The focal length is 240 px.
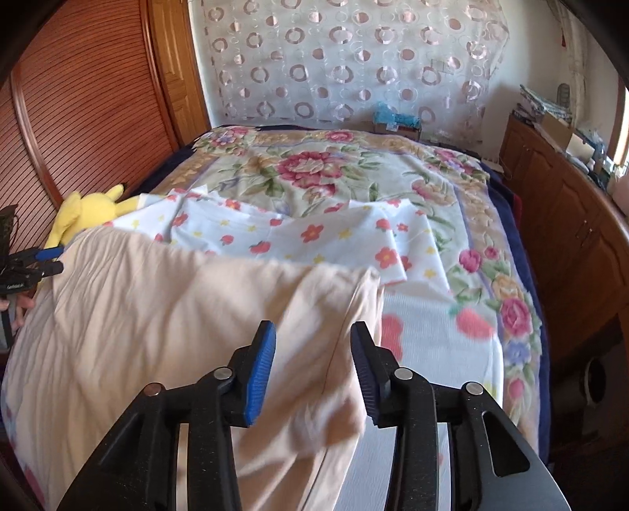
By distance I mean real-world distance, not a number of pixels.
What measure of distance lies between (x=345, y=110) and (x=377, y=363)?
161.3 centimetres

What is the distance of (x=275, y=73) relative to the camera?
118.4 centimetres

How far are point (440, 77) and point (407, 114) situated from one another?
35.9cm

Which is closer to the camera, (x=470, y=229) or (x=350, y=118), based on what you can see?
(x=470, y=229)

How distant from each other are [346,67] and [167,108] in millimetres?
1026

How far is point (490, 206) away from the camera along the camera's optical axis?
0.603 meters

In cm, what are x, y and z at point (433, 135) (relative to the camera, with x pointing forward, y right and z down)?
(128.0, 78.4, -86.1)

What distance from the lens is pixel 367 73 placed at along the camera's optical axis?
42.50 inches

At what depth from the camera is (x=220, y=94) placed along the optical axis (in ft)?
4.424

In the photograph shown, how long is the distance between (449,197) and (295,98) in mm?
1234

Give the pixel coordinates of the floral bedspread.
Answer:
(314, 168)

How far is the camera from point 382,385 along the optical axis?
0.073 m

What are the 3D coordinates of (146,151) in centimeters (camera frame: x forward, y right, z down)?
(81.1, -74.5, -52.3)

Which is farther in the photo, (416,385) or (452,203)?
(452,203)

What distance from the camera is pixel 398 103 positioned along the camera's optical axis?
1182mm

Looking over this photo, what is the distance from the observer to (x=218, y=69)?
118.6 centimetres

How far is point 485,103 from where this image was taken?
98.6 centimetres

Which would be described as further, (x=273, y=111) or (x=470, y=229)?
(x=273, y=111)
